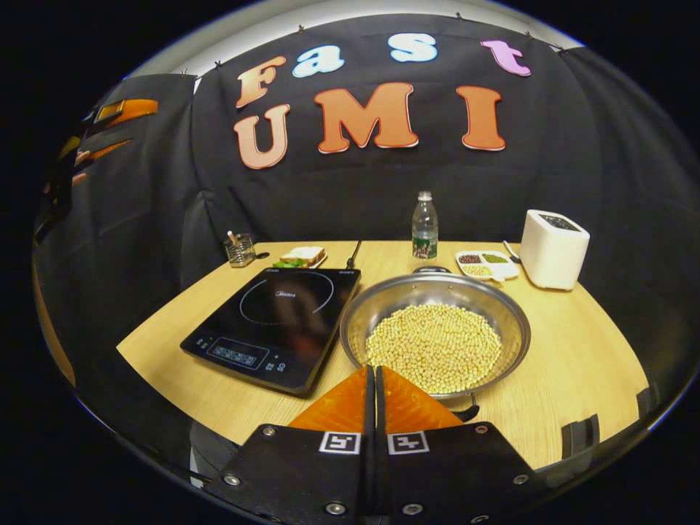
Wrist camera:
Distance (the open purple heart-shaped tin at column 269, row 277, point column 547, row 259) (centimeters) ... Can't see any open purple heart-shaped tin
the glossy flat cooktop at column 277, row 323 / point column 369, row 133 distance (centimeters) ... 69.8
round steel pot in frame ... Yes
